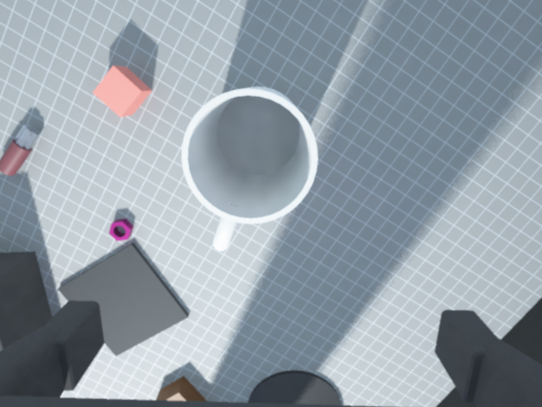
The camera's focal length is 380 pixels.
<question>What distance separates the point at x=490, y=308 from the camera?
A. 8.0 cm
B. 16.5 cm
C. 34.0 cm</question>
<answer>C</answer>
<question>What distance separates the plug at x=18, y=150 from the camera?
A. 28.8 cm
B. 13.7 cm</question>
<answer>A</answer>
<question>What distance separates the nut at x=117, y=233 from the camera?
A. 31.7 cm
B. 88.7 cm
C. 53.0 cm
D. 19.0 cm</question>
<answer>A</answer>
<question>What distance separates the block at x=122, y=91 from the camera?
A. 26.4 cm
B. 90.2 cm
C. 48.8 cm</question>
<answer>A</answer>
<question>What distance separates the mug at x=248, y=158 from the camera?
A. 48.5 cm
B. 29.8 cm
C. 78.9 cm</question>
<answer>B</answer>
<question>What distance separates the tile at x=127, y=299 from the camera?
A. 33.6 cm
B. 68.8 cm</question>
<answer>A</answer>
